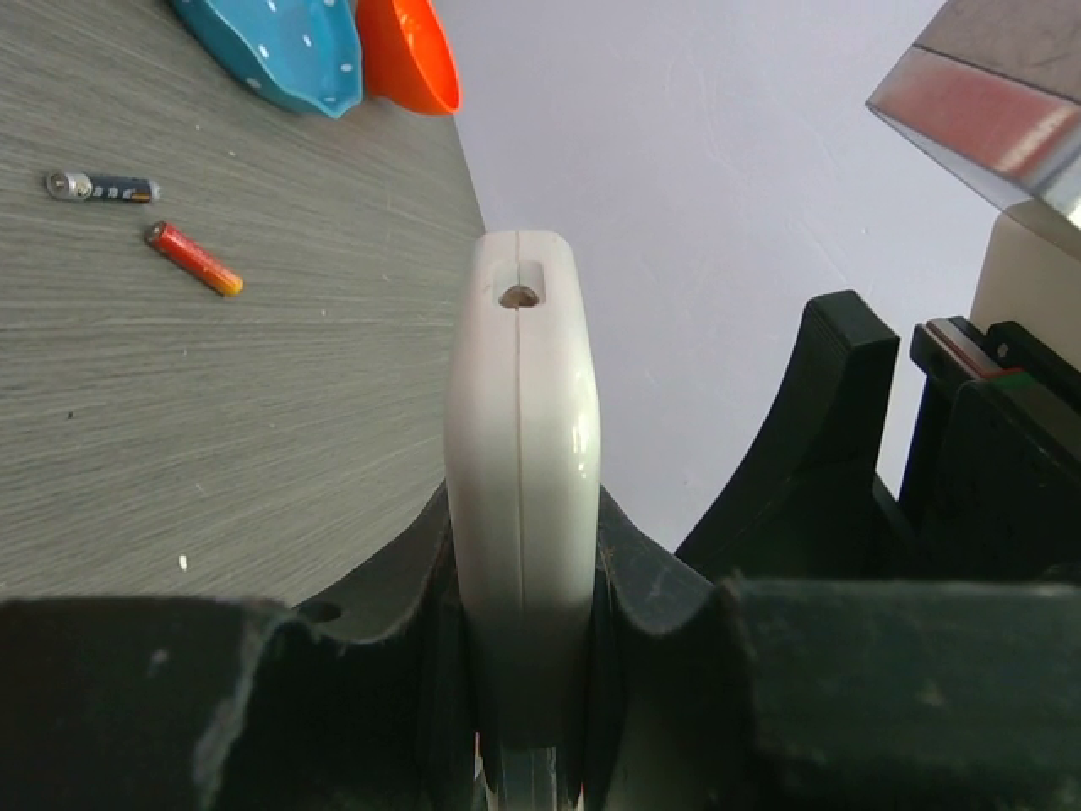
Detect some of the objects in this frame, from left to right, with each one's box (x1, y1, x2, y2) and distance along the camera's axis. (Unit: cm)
black battery: [46, 171, 160, 204]; 22.4 cm
orange battery: [145, 221, 243, 297]; 26.1 cm
blue bowl: [172, 0, 363, 118]; 39.9 cm
orange cup: [355, 0, 461, 115]; 46.8 cm

